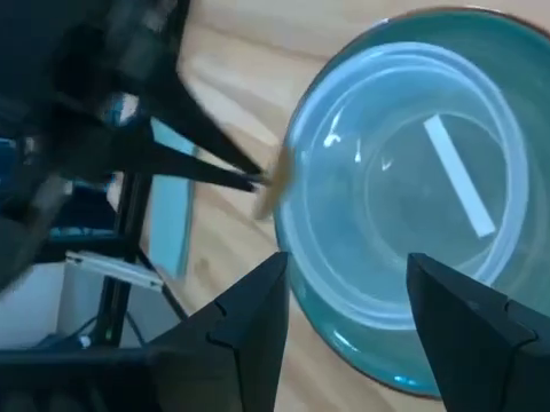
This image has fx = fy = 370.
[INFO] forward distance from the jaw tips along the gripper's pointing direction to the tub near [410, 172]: 6.7 inches
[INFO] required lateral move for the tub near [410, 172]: right
